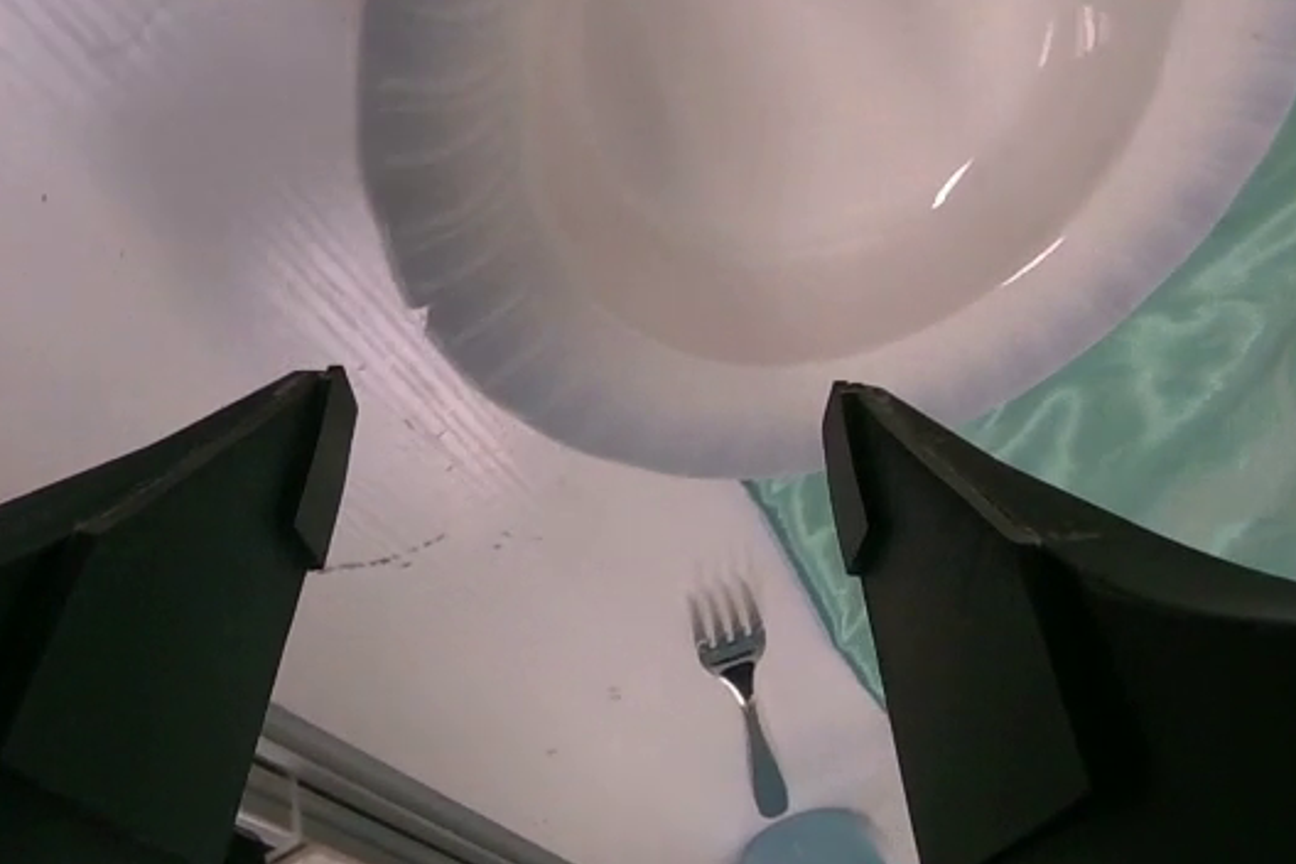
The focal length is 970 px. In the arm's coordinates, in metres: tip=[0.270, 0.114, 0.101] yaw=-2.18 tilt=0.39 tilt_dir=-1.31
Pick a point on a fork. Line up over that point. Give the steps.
Fork: at (727, 624)
Going straight down, the gripper lands at: (499, 160)
Offset right in the image ≈ 0.071 m
Offset up in the image ≈ -0.199 m
Image right, in the arm's axes = (cos(yaw), sin(yaw)) = (cos(-2.18), sin(-2.18)) = (-0.572, -0.820)
Image up, in the arm's axes = (-sin(yaw), cos(yaw)) = (0.820, -0.572)
Move = offset right · image right + offset up · image up = 0.071 · (-0.572, -0.820) + (-0.199) · (0.820, -0.572) = (-0.204, 0.056) m
Target = tip + move = (0.270, 0.114) + (-0.204, 0.056) = (0.066, 0.170) m
Distance to move = √((-0.204)² + 0.056²) = 0.212 m
Lined up already (within 0.02 m)? 0.212 ≥ 0.02, so no
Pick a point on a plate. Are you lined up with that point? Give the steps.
Plate: at (825, 38)
Going straight down, the gripper lands at: (499, 160)
Offset right in the image ≈ 0.077 m
Offset up in the image ≈ 0.022 m
Image right, in the arm's axes = (cos(yaw), sin(yaw)) = (cos(-2.18), sin(-2.18)) = (-0.572, -0.820)
Image up, in the arm's axes = (-sin(yaw), cos(yaw)) = (0.820, -0.572)
Move = offset right · image right + offset up · image up = 0.077 · (-0.572, -0.820) + 0.022 · (0.820, -0.572) = (-0.026, -0.076) m
Target = tip + move = (0.270, 0.114) + (-0.026, -0.076) = (0.244, 0.038) m
Distance to move = √((-0.026)² + (-0.076)²) = 0.080 m
Lined up (within 0.02 m)? 0.080 ≥ 0.02, so no
